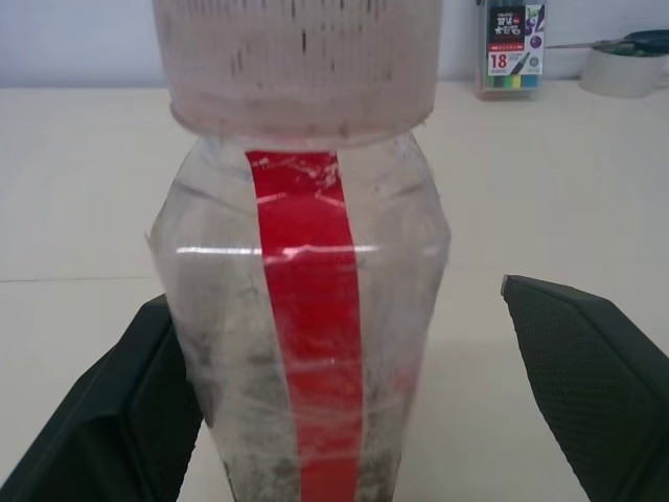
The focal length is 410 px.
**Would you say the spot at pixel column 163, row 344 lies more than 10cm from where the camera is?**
no

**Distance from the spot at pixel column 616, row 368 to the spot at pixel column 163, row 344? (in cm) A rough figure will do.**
approx. 7cm

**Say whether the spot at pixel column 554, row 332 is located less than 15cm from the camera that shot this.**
yes

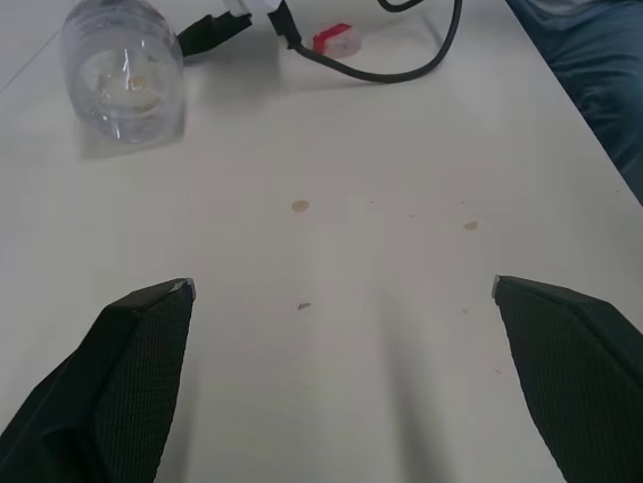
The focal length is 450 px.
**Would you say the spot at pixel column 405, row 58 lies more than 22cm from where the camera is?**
yes

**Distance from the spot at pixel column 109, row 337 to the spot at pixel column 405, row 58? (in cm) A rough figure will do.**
approx. 30cm

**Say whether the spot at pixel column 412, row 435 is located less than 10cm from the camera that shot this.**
no

